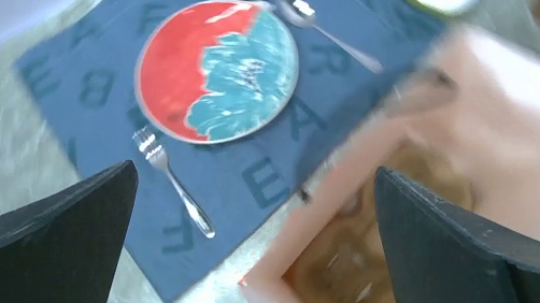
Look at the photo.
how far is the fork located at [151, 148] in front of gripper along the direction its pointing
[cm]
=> 24.0 cm
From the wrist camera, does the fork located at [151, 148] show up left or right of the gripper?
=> left
